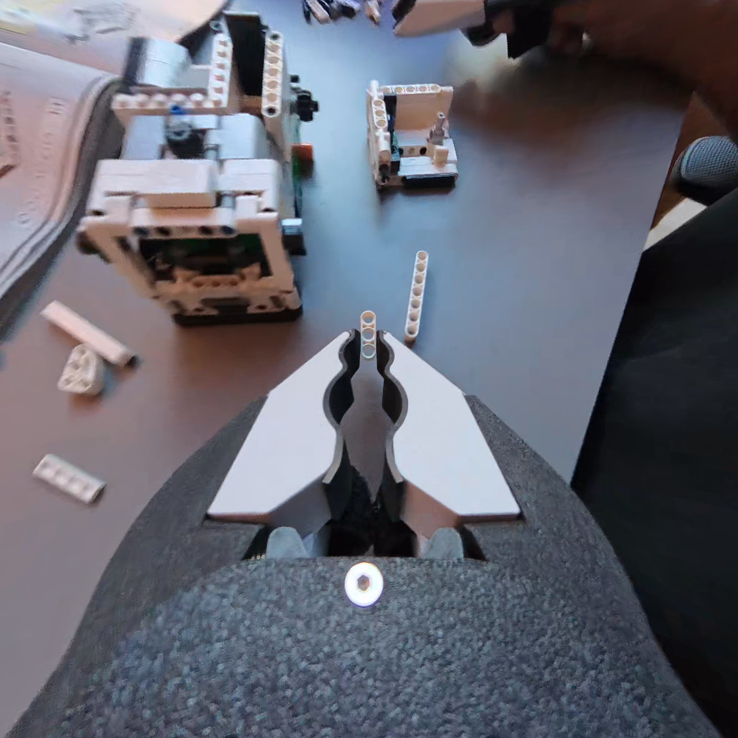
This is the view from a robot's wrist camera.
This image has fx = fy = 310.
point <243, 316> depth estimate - 16.8 centimeters
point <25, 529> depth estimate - 14.1 centimeters
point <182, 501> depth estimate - 6.6 centimeters
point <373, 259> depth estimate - 18.9 centimeters
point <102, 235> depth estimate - 11.9 centimeters
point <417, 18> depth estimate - 20.7 centimeters
